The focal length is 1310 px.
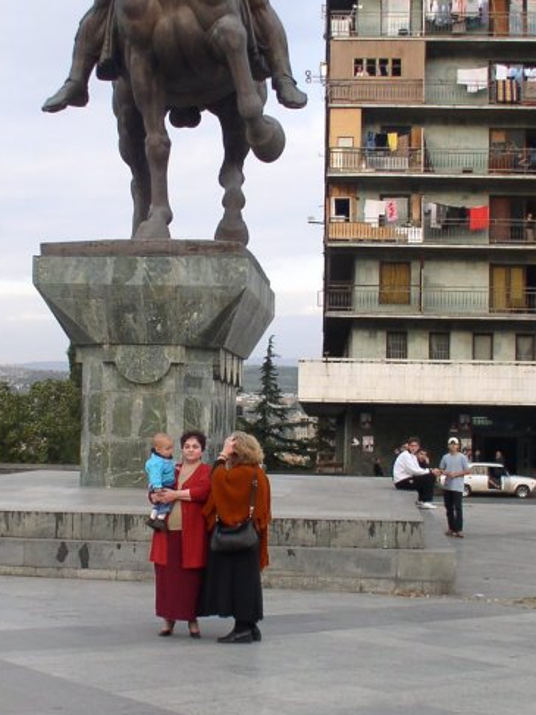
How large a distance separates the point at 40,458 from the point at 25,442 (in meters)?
1.43

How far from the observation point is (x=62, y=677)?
270 inches

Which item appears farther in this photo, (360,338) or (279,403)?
(279,403)

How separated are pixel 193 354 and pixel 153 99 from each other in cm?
291

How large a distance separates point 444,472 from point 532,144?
3470 cm

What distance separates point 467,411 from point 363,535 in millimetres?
39913

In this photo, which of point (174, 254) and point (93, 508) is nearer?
point (93, 508)

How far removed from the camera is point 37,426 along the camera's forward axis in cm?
5646

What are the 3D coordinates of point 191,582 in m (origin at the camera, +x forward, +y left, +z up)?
(8.46, 0.49, -1.45)

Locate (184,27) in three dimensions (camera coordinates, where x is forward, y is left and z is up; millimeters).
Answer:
(14050, 896, 3527)

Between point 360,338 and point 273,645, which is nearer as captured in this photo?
point 273,645

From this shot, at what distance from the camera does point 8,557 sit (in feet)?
37.7

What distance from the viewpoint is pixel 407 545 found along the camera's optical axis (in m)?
11.2

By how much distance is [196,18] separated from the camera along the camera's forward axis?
46.1ft

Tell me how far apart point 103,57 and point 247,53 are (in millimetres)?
1617

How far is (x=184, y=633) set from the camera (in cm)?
868

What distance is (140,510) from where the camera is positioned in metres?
11.5

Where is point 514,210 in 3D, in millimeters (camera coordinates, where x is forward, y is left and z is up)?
(51833, -9623, 5730)

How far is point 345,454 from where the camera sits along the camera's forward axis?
166 ft

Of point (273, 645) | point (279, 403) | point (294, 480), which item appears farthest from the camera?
point (279, 403)

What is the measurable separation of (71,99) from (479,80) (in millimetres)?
38796

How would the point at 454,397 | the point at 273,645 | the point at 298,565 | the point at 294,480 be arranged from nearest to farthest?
the point at 273,645
the point at 298,565
the point at 294,480
the point at 454,397

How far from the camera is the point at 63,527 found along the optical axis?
11.3 meters
